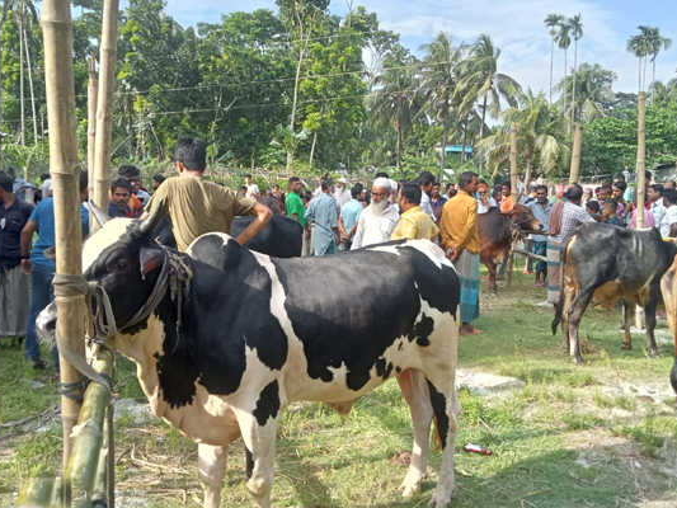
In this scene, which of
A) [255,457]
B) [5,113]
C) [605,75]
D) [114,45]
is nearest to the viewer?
[255,457]

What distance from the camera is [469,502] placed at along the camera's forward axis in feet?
13.4

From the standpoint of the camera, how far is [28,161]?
889 inches

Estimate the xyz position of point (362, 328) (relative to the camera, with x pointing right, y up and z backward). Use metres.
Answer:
(0.14, -0.43, -3.61)

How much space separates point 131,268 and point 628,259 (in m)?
6.95

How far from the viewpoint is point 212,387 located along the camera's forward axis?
3198mm

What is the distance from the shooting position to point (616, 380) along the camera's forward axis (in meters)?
6.72

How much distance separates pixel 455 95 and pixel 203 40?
15977mm

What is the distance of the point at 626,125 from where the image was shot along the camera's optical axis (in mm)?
38983

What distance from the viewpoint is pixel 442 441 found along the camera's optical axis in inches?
164

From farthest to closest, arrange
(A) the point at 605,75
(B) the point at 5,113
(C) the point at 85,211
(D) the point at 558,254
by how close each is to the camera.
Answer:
(A) the point at 605,75 → (B) the point at 5,113 → (D) the point at 558,254 → (C) the point at 85,211

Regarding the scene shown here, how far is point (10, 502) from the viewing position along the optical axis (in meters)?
3.73

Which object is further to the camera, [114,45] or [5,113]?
[5,113]

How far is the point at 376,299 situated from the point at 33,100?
34.6m

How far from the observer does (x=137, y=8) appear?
31.4 m

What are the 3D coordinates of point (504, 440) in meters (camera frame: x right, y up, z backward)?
(1.34, -1.50, -5.06)

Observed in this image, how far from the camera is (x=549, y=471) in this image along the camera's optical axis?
4519 mm

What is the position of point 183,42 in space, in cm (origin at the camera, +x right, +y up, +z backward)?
(-797, 1086, -3184)

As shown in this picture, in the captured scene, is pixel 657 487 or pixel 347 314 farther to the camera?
pixel 657 487

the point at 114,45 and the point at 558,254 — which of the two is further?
the point at 558,254

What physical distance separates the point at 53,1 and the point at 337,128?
32.5 metres

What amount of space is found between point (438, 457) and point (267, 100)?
30.2 metres

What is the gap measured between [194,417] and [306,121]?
1173 inches
